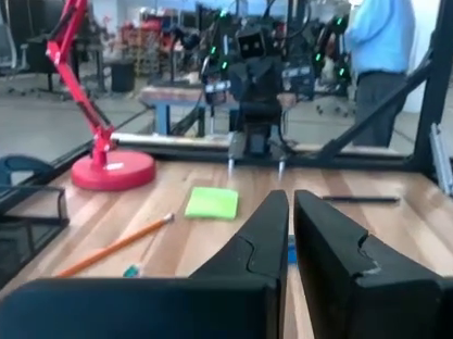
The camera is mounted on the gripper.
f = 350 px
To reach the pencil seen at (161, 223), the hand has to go left.
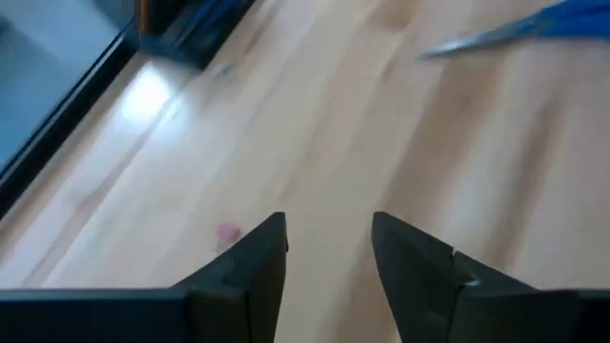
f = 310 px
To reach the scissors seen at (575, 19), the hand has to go right.
